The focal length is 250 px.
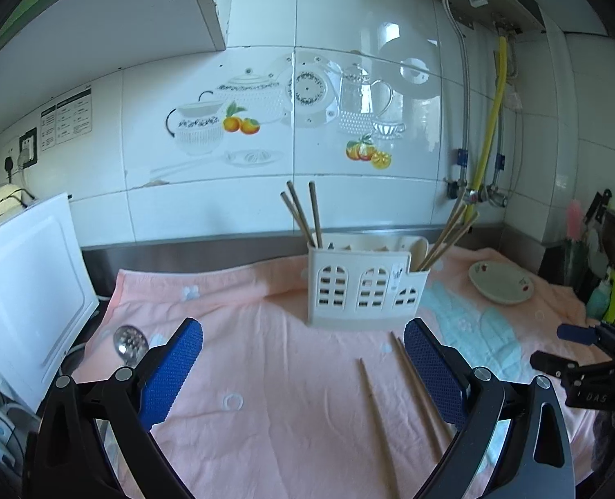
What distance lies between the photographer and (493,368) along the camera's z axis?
28.3 cm

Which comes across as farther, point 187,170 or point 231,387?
point 187,170

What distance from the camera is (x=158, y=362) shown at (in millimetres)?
72

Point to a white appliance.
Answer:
(23,295)

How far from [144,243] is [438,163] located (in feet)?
2.136

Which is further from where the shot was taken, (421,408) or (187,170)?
(187,170)

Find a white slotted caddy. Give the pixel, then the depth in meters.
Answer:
(365, 288), 0.365 meters

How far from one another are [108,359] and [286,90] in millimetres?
531

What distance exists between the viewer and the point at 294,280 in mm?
481

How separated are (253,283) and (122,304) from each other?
11.04 inches

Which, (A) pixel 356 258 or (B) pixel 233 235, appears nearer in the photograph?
(A) pixel 356 258

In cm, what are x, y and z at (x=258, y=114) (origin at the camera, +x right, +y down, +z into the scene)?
(-8.4, -23.5, 38.9)

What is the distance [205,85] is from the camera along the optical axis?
0.345 m

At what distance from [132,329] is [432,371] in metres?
0.385

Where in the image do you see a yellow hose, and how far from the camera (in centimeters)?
(488, 141), 43.9 centimeters

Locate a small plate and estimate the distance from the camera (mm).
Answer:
[501,281], 493 mm

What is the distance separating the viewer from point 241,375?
30.1 centimetres

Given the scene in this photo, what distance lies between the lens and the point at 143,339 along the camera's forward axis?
0.983ft

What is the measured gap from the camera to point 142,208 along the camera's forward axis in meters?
0.407

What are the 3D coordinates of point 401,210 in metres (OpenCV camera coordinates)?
(0.207, -0.085, 0.524)

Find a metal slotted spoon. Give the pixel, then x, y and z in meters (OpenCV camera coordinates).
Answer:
(130, 345), at (-0.265, 0.145, 0.289)

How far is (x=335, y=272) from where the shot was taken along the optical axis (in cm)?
35.7
